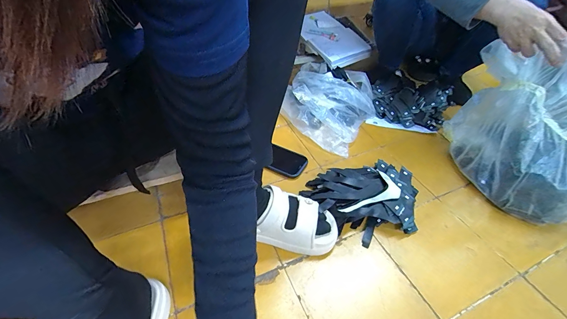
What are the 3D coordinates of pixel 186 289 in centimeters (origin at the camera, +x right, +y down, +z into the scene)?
(-17.2, 23.1, 49.3)

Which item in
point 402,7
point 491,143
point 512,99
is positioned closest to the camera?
point 512,99

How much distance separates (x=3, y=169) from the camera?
0.211m

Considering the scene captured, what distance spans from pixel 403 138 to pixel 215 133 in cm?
64.6

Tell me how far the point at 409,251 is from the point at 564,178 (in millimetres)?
322

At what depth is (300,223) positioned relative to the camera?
50.9cm

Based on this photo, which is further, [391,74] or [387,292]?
[391,74]

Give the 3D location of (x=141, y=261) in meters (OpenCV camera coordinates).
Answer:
(-0.266, 0.191, 0.517)

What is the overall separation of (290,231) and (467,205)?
40.0 cm

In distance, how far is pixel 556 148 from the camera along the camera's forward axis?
51.1 centimetres

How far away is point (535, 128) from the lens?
1.718 ft

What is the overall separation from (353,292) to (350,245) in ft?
0.295

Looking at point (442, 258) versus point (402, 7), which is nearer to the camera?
point (442, 258)

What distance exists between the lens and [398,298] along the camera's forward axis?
481 millimetres

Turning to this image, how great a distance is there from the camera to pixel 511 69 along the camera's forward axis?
22.07 inches

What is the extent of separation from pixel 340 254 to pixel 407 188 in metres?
0.200

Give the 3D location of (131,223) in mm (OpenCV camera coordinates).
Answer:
(-314, 132, 570)

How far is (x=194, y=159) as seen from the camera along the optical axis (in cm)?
27.3

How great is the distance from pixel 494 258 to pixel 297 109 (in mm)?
566

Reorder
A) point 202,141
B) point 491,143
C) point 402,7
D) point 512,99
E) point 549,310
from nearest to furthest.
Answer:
1. point 202,141
2. point 549,310
3. point 512,99
4. point 491,143
5. point 402,7

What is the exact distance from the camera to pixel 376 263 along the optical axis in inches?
20.71

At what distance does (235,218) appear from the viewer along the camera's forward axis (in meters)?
0.279
